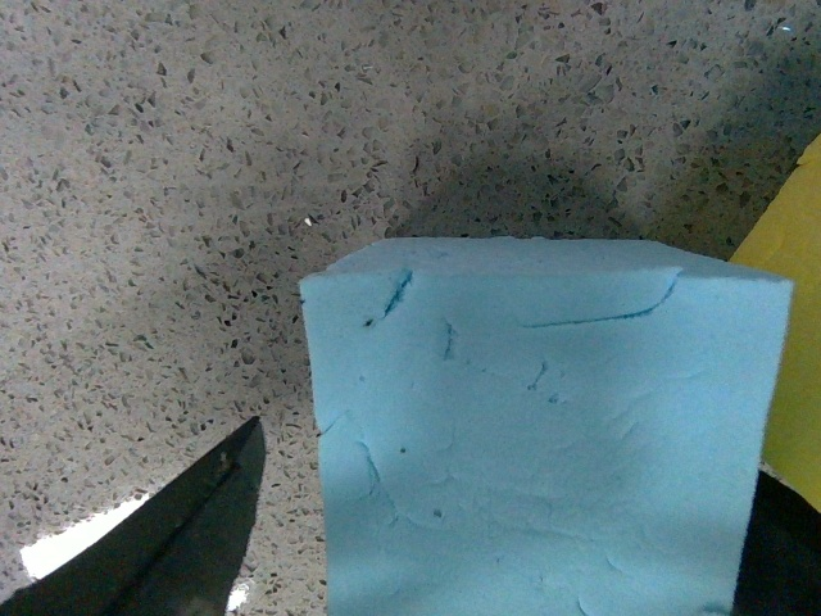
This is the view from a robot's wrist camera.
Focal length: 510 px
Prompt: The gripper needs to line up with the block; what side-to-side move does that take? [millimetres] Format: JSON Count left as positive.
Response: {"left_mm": -10}

